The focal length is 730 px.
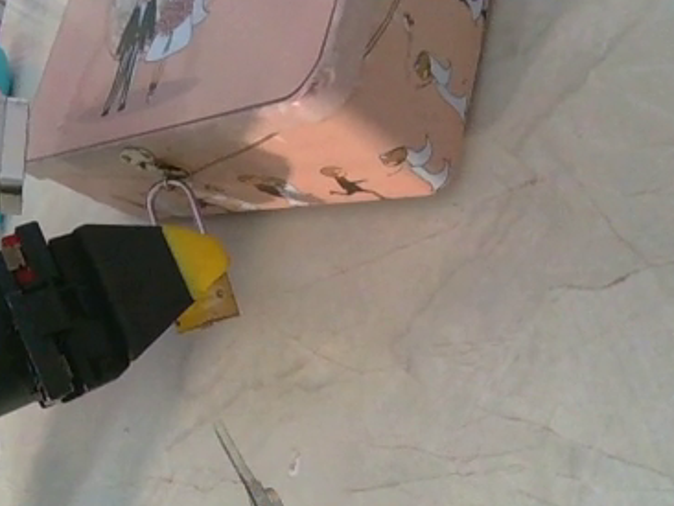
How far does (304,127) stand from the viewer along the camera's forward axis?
0.26m

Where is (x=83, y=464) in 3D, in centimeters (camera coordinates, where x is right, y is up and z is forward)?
(-15.7, -13.2, 43.2)

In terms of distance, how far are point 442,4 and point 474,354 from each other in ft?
0.45

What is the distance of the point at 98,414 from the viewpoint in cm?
43.7

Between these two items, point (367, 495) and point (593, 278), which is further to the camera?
point (367, 495)

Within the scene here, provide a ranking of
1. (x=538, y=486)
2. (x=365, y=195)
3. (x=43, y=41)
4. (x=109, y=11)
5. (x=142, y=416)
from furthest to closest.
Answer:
(x=43, y=41)
(x=142, y=416)
(x=109, y=11)
(x=365, y=195)
(x=538, y=486)

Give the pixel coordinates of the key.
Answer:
[242, 477]

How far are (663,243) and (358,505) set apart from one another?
0.15 meters

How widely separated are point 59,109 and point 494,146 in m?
0.22

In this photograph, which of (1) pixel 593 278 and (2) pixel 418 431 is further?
(2) pixel 418 431

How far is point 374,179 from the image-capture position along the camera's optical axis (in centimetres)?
30.1

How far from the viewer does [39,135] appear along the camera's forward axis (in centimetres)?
37.7

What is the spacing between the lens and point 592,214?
271 mm

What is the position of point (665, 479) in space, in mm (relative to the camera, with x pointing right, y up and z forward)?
(101, -70, 228)

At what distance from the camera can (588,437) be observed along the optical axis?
246mm

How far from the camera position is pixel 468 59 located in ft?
1.02

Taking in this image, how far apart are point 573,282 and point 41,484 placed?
36.5 cm

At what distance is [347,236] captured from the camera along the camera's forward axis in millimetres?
346
